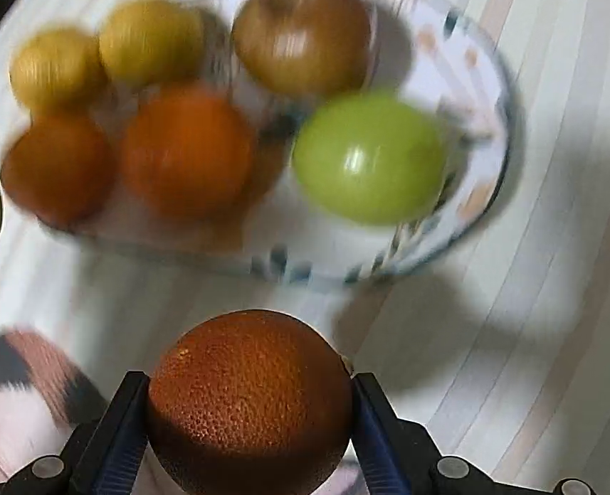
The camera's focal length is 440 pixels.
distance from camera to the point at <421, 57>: 19.5 centimetres
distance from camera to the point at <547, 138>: 18.3 centimetres
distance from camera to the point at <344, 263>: 17.1 centimetres
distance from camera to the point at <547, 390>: 16.0 centimetres
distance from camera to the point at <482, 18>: 20.4 centimetres
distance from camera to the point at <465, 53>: 17.9 centimetres
